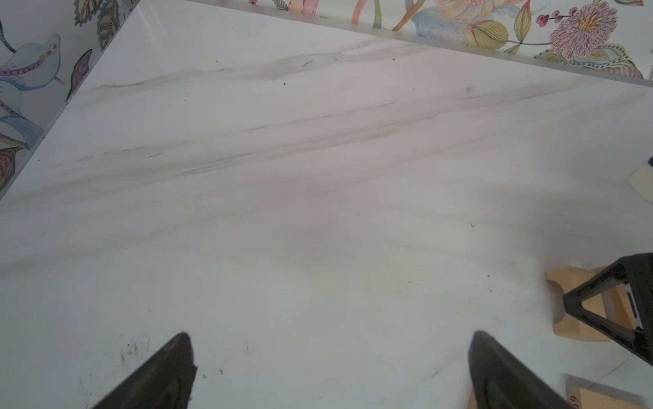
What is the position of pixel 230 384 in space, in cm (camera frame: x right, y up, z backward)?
(-8.0, -13.9, -24.6)

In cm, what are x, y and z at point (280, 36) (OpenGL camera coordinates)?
(-7.0, 23.7, -41.5)

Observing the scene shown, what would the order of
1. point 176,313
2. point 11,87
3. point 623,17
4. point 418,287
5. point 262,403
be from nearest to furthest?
point 262,403 → point 176,313 → point 418,287 → point 11,87 → point 623,17

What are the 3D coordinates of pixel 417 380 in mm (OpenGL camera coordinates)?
(81, -145, -257)

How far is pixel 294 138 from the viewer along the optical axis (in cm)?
34.6

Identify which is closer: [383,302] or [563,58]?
[383,302]

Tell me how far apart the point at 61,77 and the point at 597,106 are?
777mm

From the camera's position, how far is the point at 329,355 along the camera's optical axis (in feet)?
0.852

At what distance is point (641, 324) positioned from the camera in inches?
7.90

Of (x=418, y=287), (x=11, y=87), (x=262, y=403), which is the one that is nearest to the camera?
(x=262, y=403)

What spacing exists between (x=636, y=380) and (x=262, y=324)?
359 mm

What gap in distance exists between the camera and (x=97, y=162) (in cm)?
31.3

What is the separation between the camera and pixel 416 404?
25.0 cm

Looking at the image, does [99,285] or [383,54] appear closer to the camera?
[99,285]

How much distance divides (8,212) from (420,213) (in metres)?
0.420

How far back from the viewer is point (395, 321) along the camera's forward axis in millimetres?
274

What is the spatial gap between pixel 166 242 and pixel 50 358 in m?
0.116

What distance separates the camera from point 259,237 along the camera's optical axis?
0.296 m

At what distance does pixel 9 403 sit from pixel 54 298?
0.234ft

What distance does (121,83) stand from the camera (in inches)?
14.04

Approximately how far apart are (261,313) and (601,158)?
1.547ft

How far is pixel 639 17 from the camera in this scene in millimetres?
412

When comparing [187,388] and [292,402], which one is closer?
[187,388]
